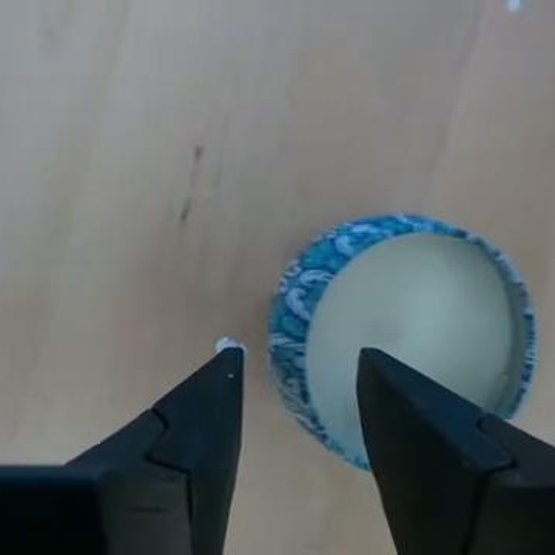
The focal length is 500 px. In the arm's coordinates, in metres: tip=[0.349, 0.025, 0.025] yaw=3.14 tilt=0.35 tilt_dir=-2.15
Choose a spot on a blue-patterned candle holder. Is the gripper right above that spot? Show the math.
Blue-patterned candle holder: at (403, 339)
Going straight down, the gripper lands at: (299, 369)
Error right in the picture ≈ 0.024 m
Error up in the picture ≈ 0.006 m
Picture right, in the arm's axes = (cos(yaw), sin(yaw)) = (cos(3.14), sin(3.14)) = (-1.000, 0.002)
Picture up, in the arm's axes = (-sin(yaw), cos(yaw)) = (-0.002, -1.000)
Move = error right × picture right + error up × picture up = 0.024 × (-1.000, 0.002) + 0.006 × (-0.002, -1.000) = (-0.024, -0.006) m
Goal = tip + move = (0.349, 0.025) + (-0.024, -0.006) = (0.325, 0.019) m
Distance to move = √((-0.024)² + (-0.006)²) = 0.025 m
Lined up (within 0.02 m)? 0.025 ≥ 0.02, so no
